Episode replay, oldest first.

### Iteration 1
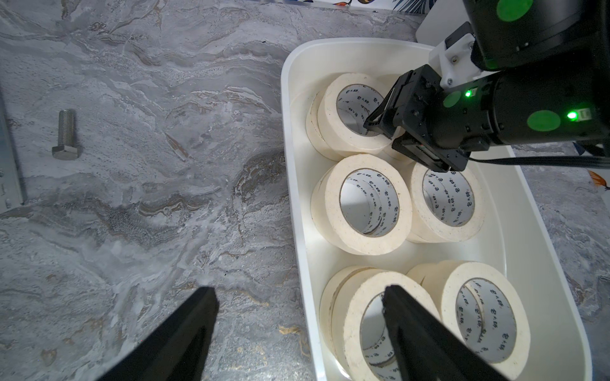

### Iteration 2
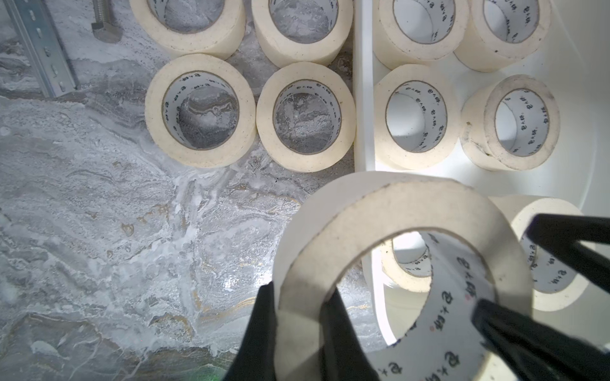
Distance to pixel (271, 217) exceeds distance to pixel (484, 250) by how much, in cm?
18.8 cm
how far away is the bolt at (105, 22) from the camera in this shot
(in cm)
23.4 cm
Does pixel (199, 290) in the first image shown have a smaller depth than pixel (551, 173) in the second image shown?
yes
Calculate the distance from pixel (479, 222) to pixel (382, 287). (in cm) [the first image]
16.3 cm
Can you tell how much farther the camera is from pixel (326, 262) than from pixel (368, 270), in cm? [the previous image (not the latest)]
4.4 cm
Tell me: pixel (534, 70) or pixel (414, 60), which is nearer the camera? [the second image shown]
pixel (414, 60)
